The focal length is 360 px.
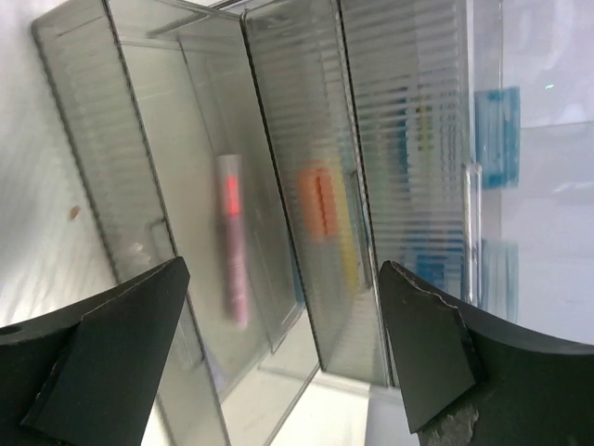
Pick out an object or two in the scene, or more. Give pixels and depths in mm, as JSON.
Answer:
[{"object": "pink marker", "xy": [233, 242], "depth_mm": 263}]

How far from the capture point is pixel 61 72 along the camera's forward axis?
158 mm

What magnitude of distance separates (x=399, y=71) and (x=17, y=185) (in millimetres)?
172

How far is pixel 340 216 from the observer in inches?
8.25

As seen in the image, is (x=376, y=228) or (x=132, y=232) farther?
(x=376, y=228)

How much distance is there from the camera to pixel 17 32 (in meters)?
0.14

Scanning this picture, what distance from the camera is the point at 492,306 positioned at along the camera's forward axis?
213mm

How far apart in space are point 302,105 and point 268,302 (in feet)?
0.56

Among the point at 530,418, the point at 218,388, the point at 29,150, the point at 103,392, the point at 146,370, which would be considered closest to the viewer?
the point at 530,418

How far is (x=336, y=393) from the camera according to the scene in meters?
0.43

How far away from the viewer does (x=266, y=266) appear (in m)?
0.30

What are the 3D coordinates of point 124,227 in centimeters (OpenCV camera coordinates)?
(-8.5, -0.1, 17.7)

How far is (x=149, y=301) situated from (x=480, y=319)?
9.7cm

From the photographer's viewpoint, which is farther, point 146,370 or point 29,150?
point 29,150

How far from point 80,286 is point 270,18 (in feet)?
0.54

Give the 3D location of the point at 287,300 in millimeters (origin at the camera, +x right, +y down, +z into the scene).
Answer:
(-9, 65, 328)

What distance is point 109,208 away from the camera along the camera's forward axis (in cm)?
17.7

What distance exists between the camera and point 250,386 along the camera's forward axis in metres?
0.28
